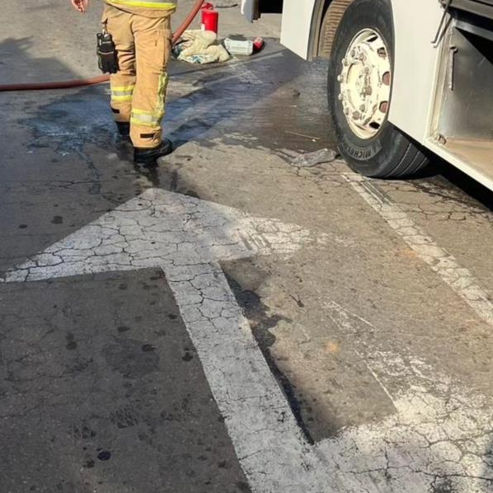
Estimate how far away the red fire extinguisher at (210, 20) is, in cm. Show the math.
Edge pixels: (210, 3), (209, 31)
Real size: about 28.5 cm
Size in the image = sqrt((210 - 209)^2 + (31 - 3)^2) = 28 px
Focal length: about 800 px
Distance = focal length * real size / size in the image = 800 * 28.5 / 28 = 814.3 cm
